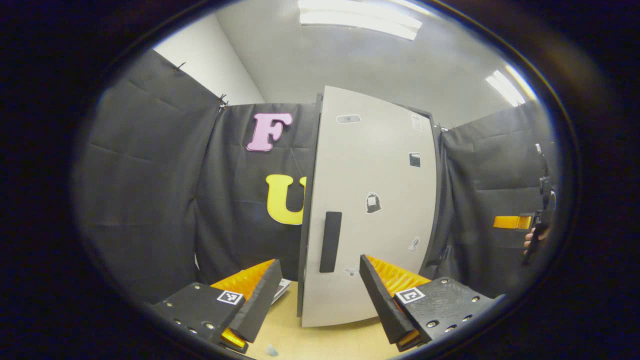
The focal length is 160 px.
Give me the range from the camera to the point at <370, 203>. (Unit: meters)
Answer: 0.401 m
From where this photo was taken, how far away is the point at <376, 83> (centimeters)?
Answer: 184.2 cm
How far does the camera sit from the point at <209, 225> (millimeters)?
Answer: 826 mm
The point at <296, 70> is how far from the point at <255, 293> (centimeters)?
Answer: 279.9 cm
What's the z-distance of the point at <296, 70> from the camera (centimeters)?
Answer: 190.9 cm
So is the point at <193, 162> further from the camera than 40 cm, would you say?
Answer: yes
